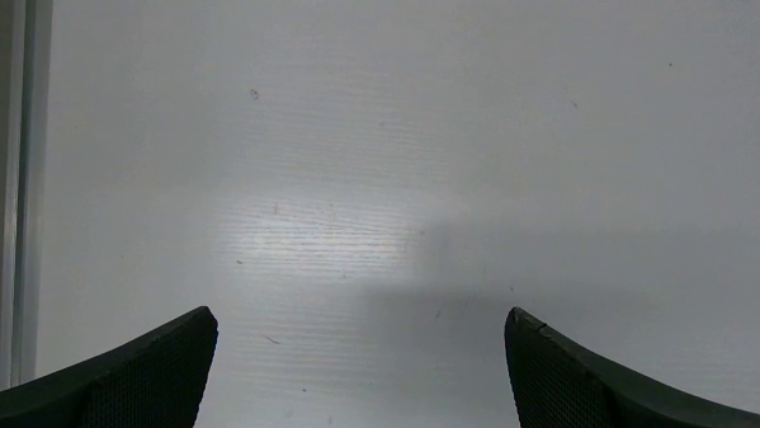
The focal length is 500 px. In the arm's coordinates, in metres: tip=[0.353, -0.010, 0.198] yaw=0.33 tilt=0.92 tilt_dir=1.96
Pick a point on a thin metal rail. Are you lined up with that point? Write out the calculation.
Thin metal rail: at (23, 140)
Spot straight below the gripper: (390, 293)
Gap right in the picture ~ -0.275 m
Gap up in the picture ~ 0.112 m
Picture right, in the arm's axes = (cos(yaw), sin(yaw)) = (cos(0.33), sin(0.33)) = (0.946, 0.324)
Picture up, in the arm's axes = (-sin(yaw), cos(yaw)) = (-0.324, 0.946)
Move = gap right * picture right + gap up * picture up = -0.275 * (0.946, 0.324) + 0.112 * (-0.324, 0.946) = (-0.296, 0.017) m
New position = tip + move = (0.353, -0.010) + (-0.296, 0.017) = (0.057, 0.007) m
Length of the move = sqrt((-0.296)**2 + 0.017**2) = 0.296 m
Lined up (within 0.02 m)? 0.296 >= 0.02, so no
